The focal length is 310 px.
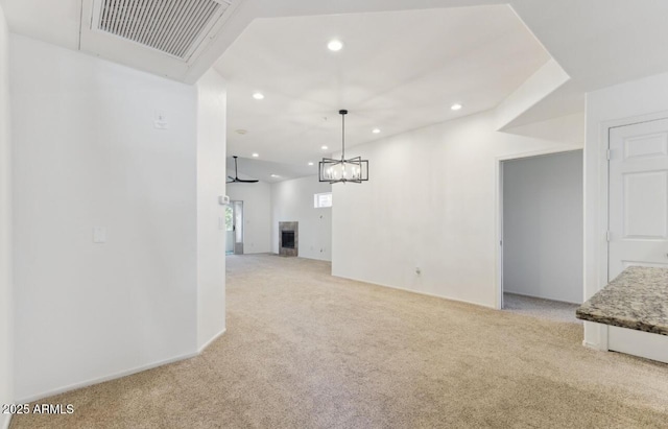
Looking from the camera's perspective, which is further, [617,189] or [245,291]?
[245,291]

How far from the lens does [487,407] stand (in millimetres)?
1953

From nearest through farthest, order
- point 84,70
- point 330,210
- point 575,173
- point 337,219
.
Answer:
point 84,70 < point 575,173 < point 337,219 < point 330,210

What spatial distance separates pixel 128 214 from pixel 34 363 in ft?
3.61

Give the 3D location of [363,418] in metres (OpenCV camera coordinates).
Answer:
(0.18, 1.22, 1.85)

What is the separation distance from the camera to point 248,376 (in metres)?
2.35

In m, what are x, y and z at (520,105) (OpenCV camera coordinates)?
(2.11, -1.23, 3.49)

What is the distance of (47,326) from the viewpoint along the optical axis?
2.04 metres

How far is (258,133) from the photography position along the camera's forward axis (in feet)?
17.9

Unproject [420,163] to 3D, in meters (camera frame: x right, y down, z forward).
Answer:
(1.43, -0.85, 5.12)

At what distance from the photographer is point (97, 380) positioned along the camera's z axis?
222 centimetres

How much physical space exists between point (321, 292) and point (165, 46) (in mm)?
4002

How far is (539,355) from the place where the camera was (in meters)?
2.72

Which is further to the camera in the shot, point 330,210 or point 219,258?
point 330,210

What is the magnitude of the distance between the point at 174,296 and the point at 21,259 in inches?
38.6

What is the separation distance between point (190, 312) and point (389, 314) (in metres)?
2.35

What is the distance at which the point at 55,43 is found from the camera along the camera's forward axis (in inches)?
81.3

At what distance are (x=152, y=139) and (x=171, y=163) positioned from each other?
22cm

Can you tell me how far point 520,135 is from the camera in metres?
3.99

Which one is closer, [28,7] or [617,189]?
[28,7]

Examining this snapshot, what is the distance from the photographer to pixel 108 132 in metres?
2.27

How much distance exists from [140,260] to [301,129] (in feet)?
11.3

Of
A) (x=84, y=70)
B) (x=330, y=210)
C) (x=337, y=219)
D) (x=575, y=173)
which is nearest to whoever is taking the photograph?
(x=84, y=70)
